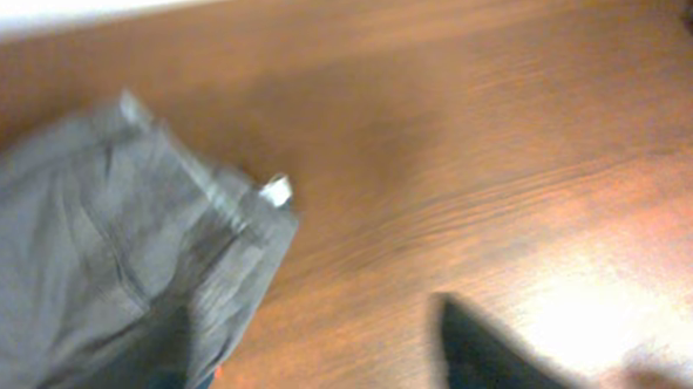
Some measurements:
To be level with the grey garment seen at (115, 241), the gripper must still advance 20 centimeters.
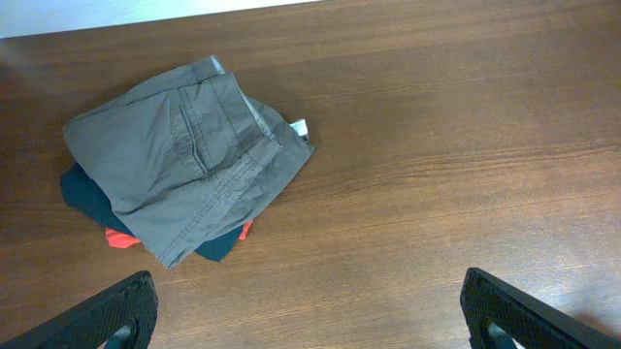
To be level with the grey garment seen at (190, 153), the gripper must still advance 34 centimeters.
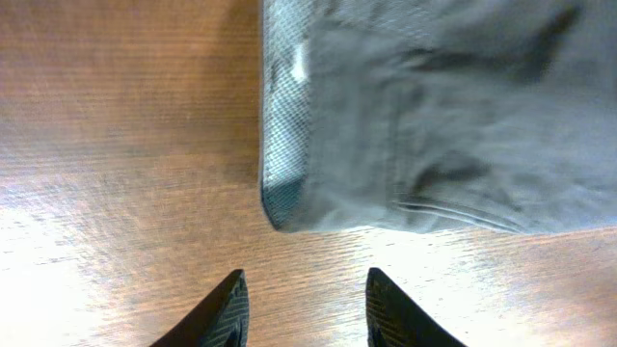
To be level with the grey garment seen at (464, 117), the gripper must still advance 7 centimeters.
